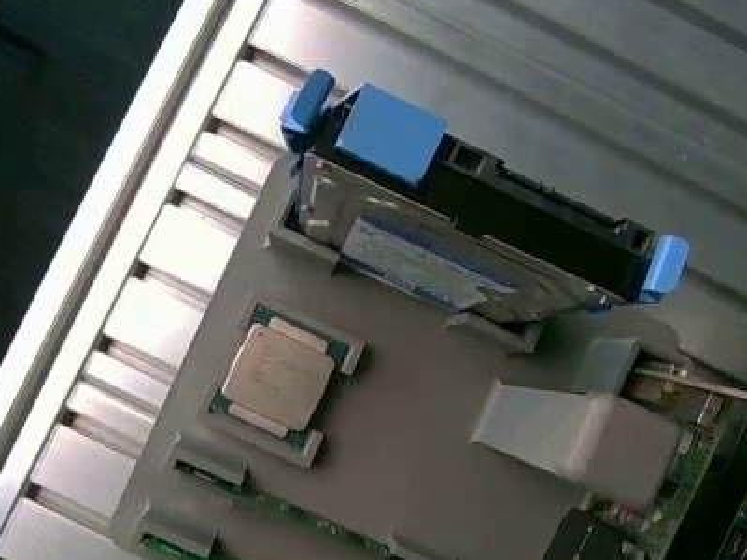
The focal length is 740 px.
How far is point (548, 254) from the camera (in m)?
0.209
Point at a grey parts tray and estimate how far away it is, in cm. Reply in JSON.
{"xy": [424, 518], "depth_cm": 35.4}
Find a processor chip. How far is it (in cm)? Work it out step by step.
Location: (275, 381)
Endpoints: (234, 358), (321, 398)
Size in the image = √((321 - 234)² + (398 - 358)²) = 96 px
True size ≈ 4.4 cm
Depth = focal length × true size / size in the image = 740 × 4.4 / 96 = 33.9 cm
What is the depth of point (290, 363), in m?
0.339
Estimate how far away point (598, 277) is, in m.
0.209
